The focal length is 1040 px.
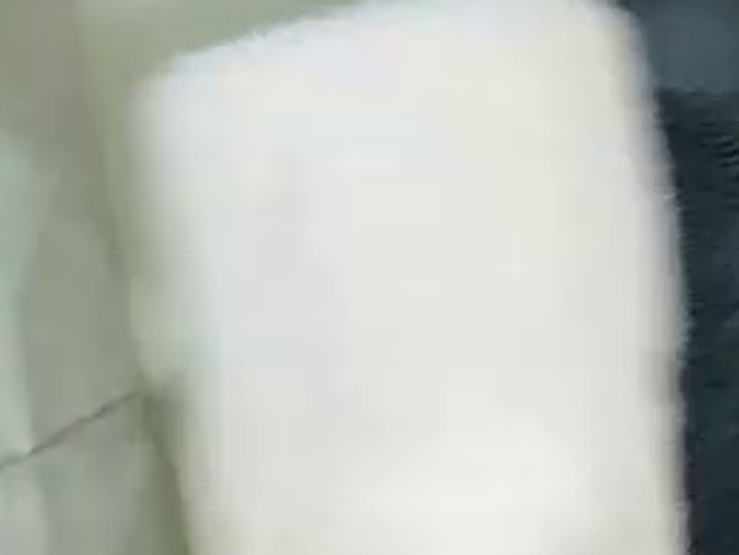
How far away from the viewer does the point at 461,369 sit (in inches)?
6.18

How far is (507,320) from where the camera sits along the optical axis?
0.155m

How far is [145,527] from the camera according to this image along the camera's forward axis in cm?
27.9

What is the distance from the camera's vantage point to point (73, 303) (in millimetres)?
256

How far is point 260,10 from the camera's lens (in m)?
0.266

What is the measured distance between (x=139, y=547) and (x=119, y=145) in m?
0.109

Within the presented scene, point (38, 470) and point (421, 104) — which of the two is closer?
point (421, 104)

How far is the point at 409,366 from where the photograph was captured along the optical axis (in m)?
0.158

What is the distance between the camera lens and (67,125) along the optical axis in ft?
0.848

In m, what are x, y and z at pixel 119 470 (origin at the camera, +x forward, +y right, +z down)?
(0.270, -0.067, 0.050)

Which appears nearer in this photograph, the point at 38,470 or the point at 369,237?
the point at 369,237

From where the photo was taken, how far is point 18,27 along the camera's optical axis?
0.237 m

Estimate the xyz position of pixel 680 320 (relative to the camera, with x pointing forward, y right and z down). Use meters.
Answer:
(0.198, 0.061, 0.008)

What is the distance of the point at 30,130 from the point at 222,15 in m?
0.059

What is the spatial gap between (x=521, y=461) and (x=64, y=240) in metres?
0.143

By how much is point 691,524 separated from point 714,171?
7.4 cm

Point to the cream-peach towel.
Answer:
(438, 504)
